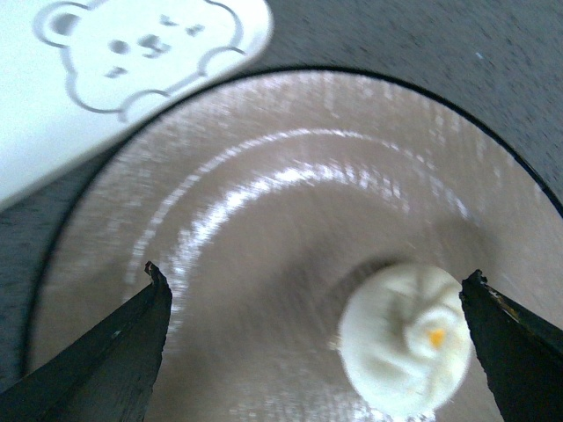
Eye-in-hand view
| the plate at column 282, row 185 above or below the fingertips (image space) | above |
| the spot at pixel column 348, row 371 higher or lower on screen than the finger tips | lower |
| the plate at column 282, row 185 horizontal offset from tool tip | left 0.3 inches |
